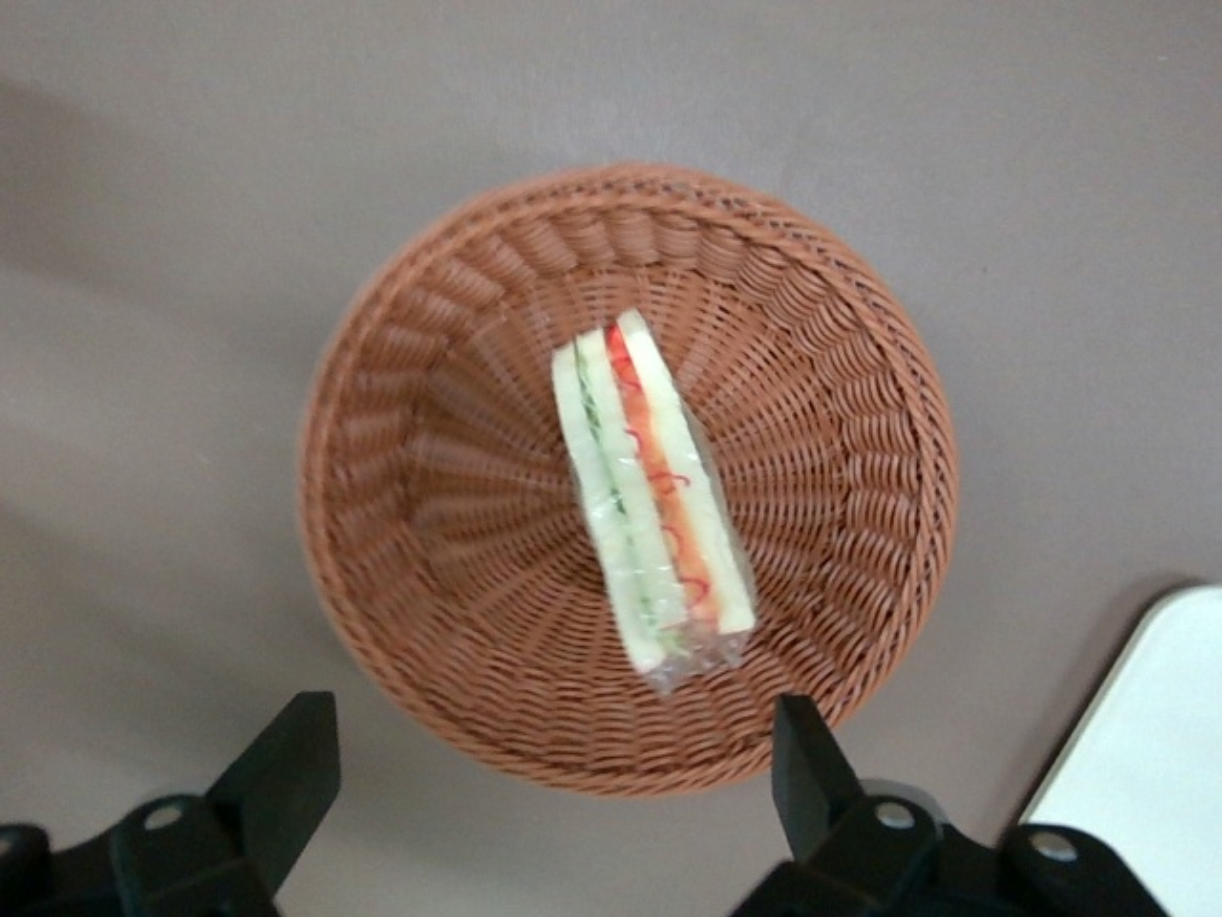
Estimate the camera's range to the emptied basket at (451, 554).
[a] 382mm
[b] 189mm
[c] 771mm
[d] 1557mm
a
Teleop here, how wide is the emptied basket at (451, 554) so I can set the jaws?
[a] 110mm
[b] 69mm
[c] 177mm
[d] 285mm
d
